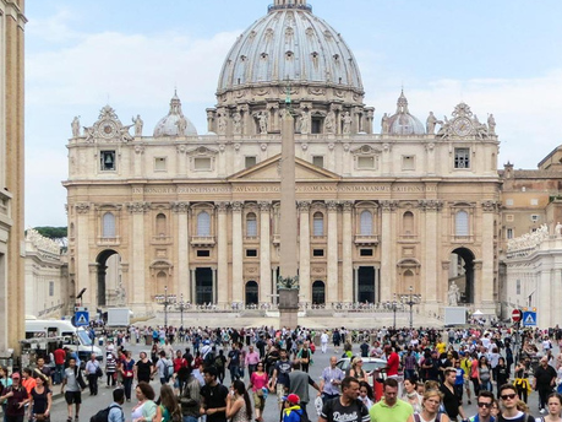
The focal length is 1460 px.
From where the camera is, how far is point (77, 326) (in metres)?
57.1

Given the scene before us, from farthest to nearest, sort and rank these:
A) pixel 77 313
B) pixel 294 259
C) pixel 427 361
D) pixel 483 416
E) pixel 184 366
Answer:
pixel 294 259 > pixel 77 313 > pixel 427 361 > pixel 184 366 > pixel 483 416

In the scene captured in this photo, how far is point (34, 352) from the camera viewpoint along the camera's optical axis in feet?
130

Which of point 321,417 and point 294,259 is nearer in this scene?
point 321,417

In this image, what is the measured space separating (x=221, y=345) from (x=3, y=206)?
3463 cm

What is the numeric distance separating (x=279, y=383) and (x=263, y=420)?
1564 millimetres

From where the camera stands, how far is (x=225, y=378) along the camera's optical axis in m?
48.1

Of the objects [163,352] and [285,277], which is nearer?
[163,352]

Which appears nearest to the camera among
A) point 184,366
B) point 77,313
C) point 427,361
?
point 184,366

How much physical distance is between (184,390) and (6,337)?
58.2 ft

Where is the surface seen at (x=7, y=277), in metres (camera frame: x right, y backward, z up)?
(-7.16, -38.75, -1.75)

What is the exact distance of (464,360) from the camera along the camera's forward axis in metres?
34.8

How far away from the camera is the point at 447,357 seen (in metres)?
36.1

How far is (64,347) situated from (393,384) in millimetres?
33068

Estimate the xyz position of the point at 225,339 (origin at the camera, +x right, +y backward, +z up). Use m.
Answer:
(-2.99, -80.01, -6.97)

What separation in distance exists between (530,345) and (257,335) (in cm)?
2028

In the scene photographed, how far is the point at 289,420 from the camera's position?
16.1 meters

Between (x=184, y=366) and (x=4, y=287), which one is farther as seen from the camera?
(x=4, y=287)

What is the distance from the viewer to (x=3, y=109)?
38.3 m

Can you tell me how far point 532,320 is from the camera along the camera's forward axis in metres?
47.8

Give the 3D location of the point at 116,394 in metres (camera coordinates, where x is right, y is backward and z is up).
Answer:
(-1.98, -17.83, -2.21)

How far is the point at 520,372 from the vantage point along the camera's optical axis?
29405 millimetres

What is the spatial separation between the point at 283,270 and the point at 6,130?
113ft
